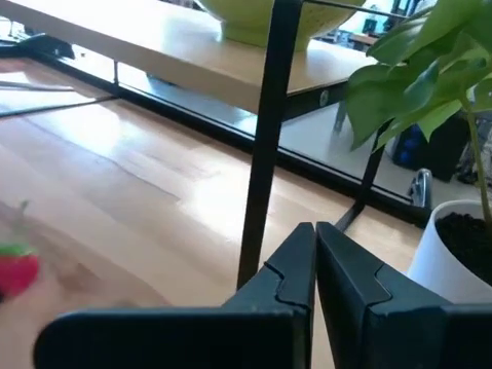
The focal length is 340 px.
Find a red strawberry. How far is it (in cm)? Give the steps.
Pixel: (9, 266)
Endpoints: (10, 243), (10, 295)
Size in pixels = 295 - 243 = 52 px
Actual size: about 3.2 cm
Depth = focal length * actual size / size in pixels = 340 * 3.2 / 52 = 20.9 cm
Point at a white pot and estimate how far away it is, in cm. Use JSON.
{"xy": [439, 272], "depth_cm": 16.9}
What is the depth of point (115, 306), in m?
0.200
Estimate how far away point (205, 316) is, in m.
0.034
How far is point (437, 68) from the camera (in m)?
0.125
